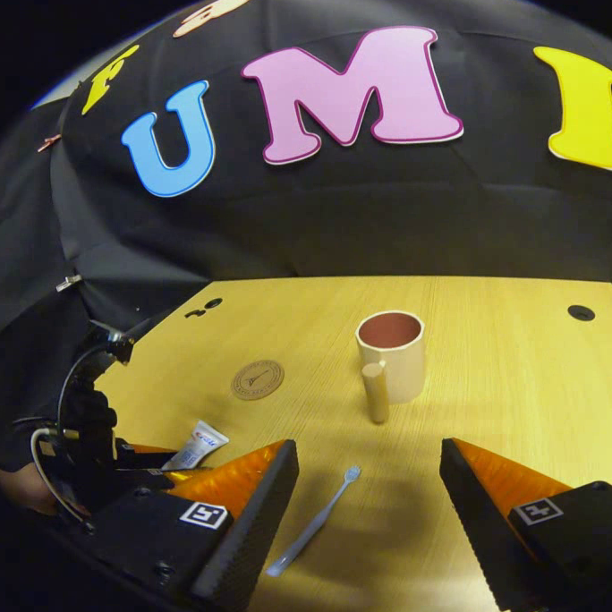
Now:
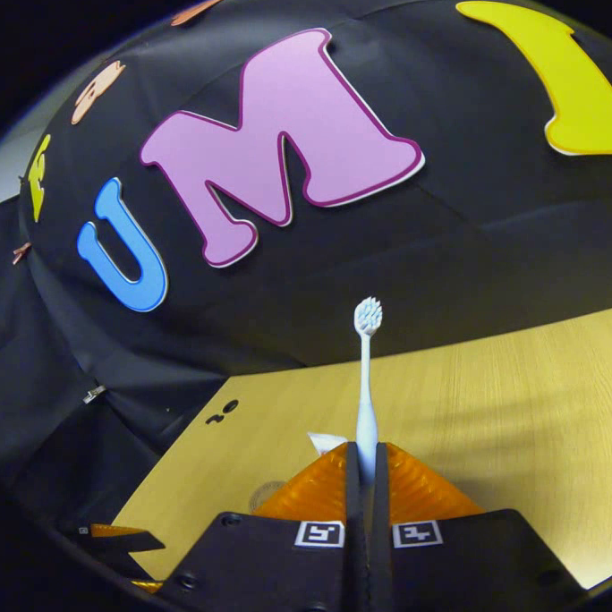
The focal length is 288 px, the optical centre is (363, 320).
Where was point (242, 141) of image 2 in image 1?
[340, 83]
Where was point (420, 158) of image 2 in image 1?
[460, 131]
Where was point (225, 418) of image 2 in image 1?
[207, 312]
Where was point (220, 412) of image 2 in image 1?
[202, 308]
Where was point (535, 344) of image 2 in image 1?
[499, 287]
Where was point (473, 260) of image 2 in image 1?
[471, 209]
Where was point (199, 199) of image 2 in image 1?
[282, 111]
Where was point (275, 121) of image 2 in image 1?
[372, 78]
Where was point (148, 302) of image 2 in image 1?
[177, 187]
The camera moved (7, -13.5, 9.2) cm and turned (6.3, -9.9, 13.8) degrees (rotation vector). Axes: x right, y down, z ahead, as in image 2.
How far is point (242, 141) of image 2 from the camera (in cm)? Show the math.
Same point in image 1: (340, 83)
Lens distortion: too large to triangulate
Depth ≈ 26.4 cm
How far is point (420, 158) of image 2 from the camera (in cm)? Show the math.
Same point in image 1: (460, 131)
Lens distortion: too large to triangulate
Depth ≈ 26.0 cm
